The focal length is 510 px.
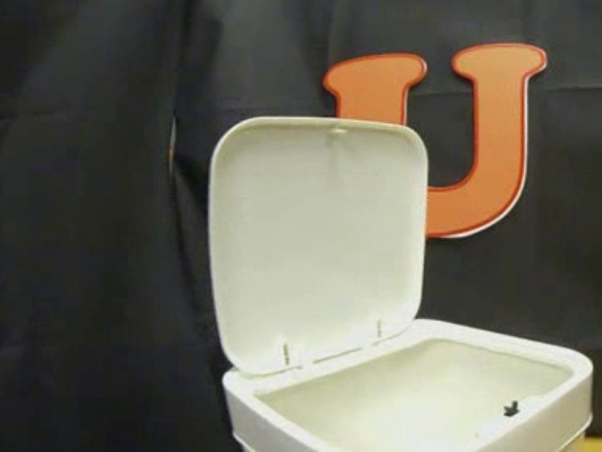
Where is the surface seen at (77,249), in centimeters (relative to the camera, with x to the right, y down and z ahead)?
(-34.6, 2.4, 70.7)

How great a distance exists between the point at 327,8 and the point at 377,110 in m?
0.237

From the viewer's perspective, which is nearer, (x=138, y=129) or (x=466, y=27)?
(x=466, y=27)

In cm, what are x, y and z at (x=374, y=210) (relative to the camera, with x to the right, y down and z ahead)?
(5.6, -1.4, 38.4)

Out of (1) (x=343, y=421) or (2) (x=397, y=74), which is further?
(2) (x=397, y=74)

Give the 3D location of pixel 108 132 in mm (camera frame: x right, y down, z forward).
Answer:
(-313, -169, 737)

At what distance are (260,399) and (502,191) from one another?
0.438 m

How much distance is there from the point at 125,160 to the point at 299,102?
0.283 m

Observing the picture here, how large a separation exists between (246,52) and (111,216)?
340 mm

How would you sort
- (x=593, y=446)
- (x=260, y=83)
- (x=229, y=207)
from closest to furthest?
(x=229, y=207) → (x=593, y=446) → (x=260, y=83)

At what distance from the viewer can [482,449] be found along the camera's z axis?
0.664ft

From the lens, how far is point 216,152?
1.015ft

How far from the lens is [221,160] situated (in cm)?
31.1

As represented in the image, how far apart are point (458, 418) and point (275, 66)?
2.034 feet

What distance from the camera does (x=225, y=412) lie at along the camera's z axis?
794 mm

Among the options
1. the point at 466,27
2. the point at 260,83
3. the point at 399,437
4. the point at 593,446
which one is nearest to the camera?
the point at 399,437

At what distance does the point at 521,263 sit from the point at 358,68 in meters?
0.399

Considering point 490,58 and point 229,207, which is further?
point 490,58

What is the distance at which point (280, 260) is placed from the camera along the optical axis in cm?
34.4

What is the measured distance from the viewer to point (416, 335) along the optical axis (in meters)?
0.410

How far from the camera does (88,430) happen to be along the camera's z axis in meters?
0.678

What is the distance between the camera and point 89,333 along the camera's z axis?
703 mm

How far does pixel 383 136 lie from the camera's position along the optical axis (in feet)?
1.235
